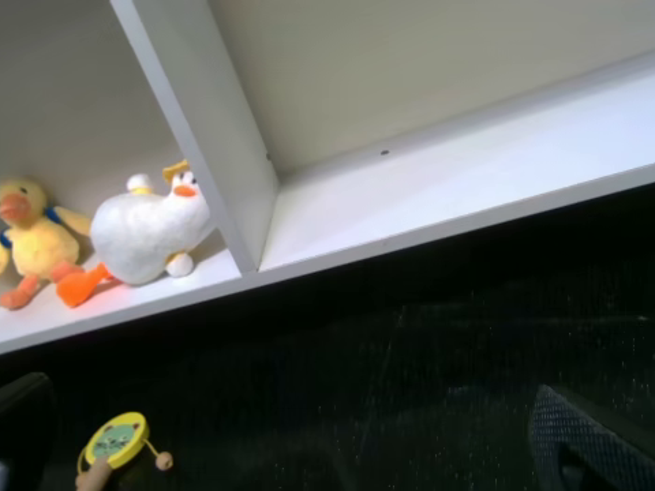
how far to strafe and how far to raise or lower to aim at the rattle
Needs 119mm left and 213mm down to point at the rattle.
Which side of the fingers is the white plush duck at pixel (152, 227) on, and how far over?
Approximately 96mm left.
What's the approach-axis offset to the white plush duck at pixel (152, 227) from the fingertips?
Around 244mm to go.
Could you estimate how far the yellow plush duck at pixel (36, 237) is from the fingertips of the gripper?
Approximately 427mm.
